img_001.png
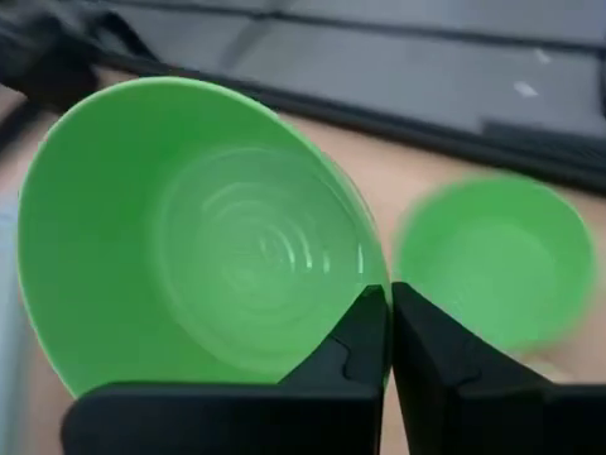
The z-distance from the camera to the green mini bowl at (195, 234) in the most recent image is 15.5 cm.
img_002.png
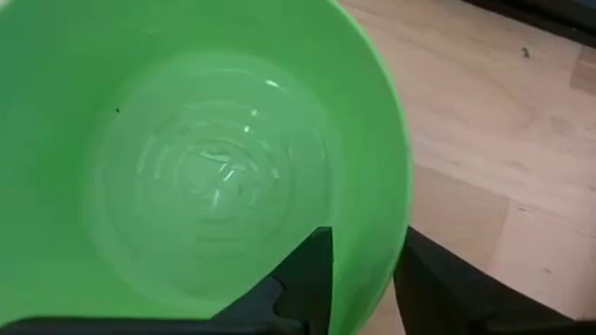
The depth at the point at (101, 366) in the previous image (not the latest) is 14.3 cm.
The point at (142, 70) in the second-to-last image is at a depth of 61.7 cm.
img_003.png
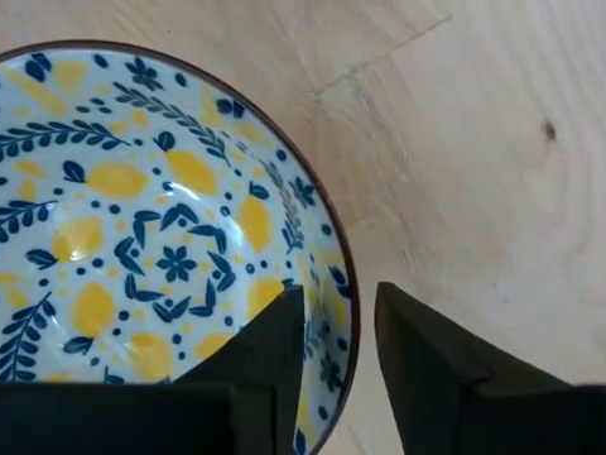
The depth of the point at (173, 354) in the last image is 14.2 cm.
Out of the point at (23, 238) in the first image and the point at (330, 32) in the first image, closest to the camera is the point at (23, 238) in the first image.
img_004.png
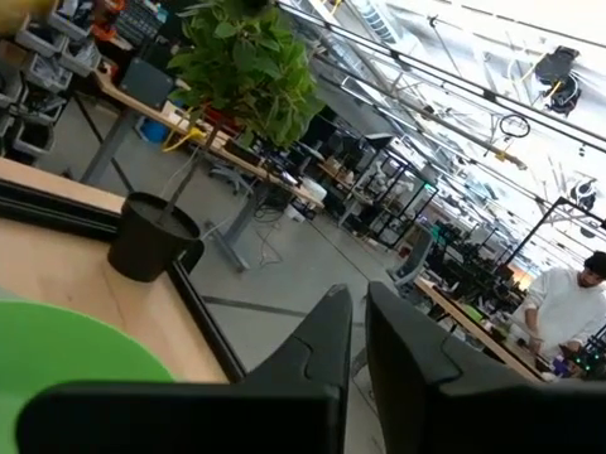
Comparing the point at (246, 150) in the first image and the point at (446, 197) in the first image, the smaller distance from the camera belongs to the point at (246, 150) in the first image.
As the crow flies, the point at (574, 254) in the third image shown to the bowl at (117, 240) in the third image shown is 15.6 cm.
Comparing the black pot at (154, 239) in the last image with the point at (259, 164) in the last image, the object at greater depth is the point at (259, 164) in the last image.
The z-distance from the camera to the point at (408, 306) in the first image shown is 8.6 cm.
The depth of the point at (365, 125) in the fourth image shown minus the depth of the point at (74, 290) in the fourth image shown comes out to 466.3 cm.
